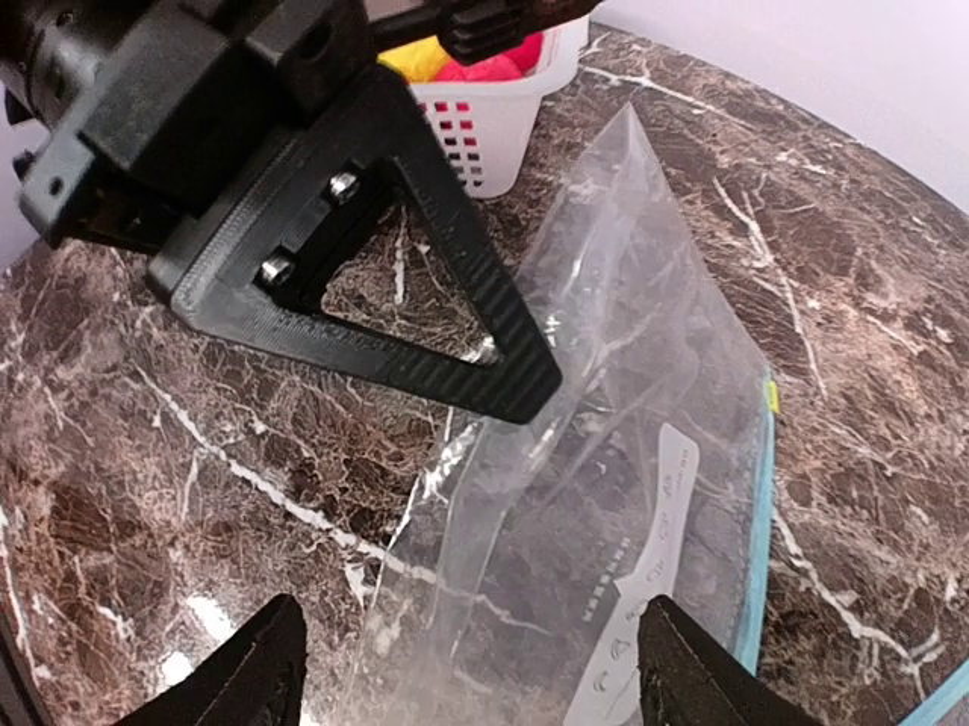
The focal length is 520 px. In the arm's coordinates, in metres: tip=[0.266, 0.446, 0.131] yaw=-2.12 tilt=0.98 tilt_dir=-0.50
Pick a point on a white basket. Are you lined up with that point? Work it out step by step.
White basket: pixel (482, 121)
Going straight down, the gripper lands at: (494, 633)
Error right in the picture: about 0.003 m
Error up in the picture: about 0.220 m
Picture right, in the arm's axes = (cos(yaw), sin(yaw)) = (cos(-2.12), sin(-2.12)) = (-0.522, -0.853)
Picture up, in the arm's axes = (-sin(yaw), cos(yaw)) = (0.853, -0.522)
Move = error right * picture right + error up * picture up = 0.003 * (-0.522, -0.853) + 0.220 * (0.853, -0.522) = (0.186, -0.117) m
Target = tip + move = (0.266, 0.446) + (0.186, -0.117) = (0.452, 0.329) m
Distance to move = sqrt(0.186^2 + (-0.117)^2) = 0.220 m
Lined up (within 0.02 m)? 0.220 >= 0.02, so no
